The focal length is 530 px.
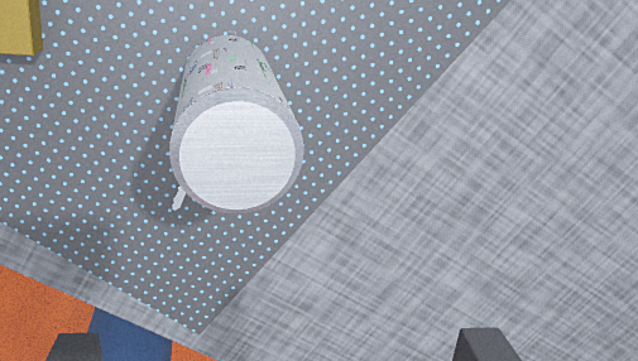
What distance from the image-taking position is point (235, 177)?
8.08 inches

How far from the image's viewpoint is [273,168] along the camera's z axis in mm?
207

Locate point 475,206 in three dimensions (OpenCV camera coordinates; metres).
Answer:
(0.110, 0.019, 0.397)

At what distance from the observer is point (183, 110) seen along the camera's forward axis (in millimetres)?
198

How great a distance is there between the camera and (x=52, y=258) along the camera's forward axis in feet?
1.149

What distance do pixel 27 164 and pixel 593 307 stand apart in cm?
44.5

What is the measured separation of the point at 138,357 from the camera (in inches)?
17.92

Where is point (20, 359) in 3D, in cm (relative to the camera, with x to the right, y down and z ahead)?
(-86.3, 51.8, 140.9)

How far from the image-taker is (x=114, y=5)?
29.2cm

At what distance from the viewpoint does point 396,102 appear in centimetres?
35.0

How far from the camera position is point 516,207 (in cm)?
40.4
